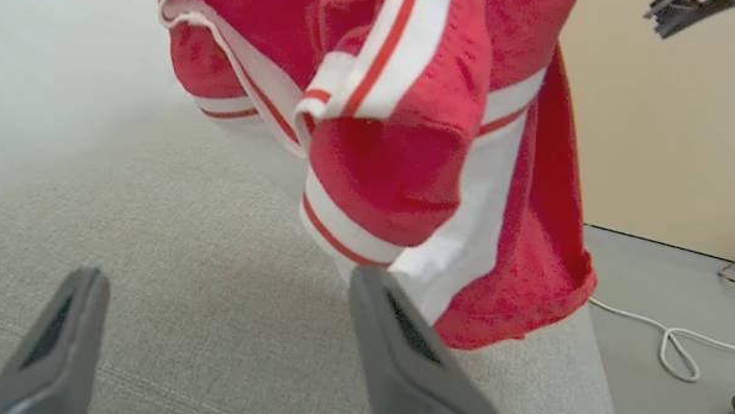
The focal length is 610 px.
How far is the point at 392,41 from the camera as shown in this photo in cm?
16.6

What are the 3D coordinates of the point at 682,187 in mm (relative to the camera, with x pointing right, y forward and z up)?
(615, 1386, 36)

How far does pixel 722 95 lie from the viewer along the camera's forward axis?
1312 millimetres

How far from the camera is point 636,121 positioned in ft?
4.45

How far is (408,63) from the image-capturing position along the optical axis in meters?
0.17

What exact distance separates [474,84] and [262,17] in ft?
0.30

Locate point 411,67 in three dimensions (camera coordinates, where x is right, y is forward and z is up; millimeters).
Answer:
(11, 165, 36)

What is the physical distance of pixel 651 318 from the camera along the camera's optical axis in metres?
1.20

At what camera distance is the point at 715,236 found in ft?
4.63

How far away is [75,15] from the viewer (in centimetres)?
81.3

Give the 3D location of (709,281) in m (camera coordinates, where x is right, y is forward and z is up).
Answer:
(0.667, 1.378, -0.151)

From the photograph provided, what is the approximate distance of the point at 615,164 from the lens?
139.9 centimetres

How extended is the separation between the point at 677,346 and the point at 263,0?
1086 mm

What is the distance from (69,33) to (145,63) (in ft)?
0.72

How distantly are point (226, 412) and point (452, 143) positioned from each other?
19.6 centimetres

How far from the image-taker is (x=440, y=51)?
0.17 meters

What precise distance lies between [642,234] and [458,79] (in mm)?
1387
